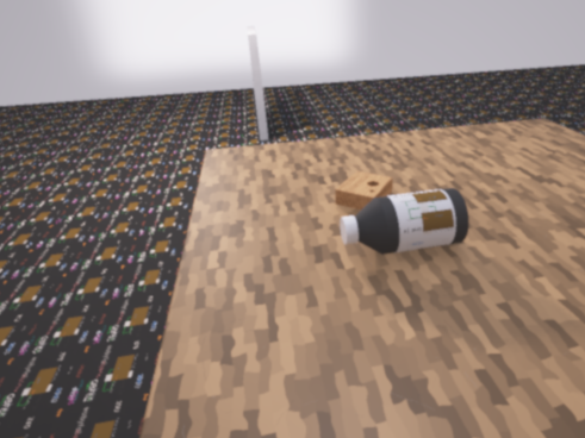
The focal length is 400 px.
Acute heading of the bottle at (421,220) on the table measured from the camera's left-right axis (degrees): 7
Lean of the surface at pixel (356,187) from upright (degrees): 89
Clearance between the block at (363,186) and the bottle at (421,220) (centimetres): 5.2
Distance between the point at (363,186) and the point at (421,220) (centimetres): 15.0
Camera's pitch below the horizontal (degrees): 30
